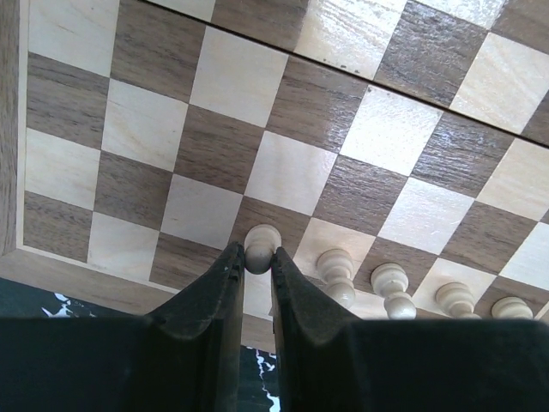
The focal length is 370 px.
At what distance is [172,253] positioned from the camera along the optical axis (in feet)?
0.559

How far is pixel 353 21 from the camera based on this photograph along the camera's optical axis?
127 millimetres

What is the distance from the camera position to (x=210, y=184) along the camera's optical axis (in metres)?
0.155

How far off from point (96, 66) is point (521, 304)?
210 mm

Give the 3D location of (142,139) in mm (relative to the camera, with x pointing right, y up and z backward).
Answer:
(-53, 27, -147)

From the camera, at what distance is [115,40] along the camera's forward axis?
0.429ft

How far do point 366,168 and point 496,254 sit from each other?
7.3cm

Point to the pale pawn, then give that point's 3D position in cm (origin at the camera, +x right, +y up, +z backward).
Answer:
[262, 242], at (-0.5, -1.4, -14.7)

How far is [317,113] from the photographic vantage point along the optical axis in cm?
14.1

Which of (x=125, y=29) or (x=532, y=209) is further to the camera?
(x=532, y=209)

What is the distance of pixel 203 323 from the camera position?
7.4 centimetres

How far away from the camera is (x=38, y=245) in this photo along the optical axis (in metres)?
0.170

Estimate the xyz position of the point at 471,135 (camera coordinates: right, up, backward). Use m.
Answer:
(0.075, 0.027, -0.144)

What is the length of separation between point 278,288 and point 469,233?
10.6 centimetres

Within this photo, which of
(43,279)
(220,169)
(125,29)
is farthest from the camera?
(43,279)

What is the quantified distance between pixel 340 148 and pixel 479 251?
8.0 cm

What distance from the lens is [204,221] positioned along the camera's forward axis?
16.2 cm

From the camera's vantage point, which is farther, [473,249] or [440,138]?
[473,249]
